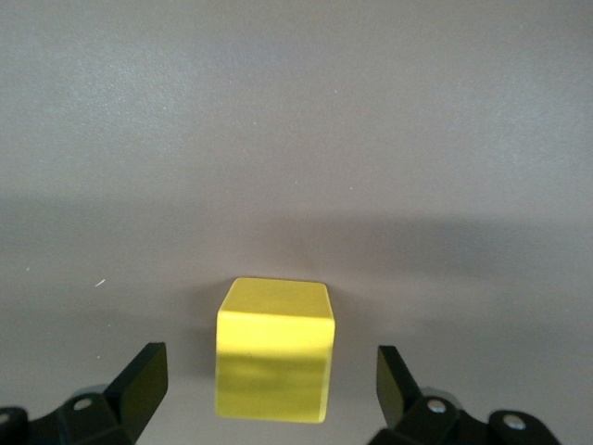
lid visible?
No
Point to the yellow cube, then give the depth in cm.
x=274, y=350, 15 cm
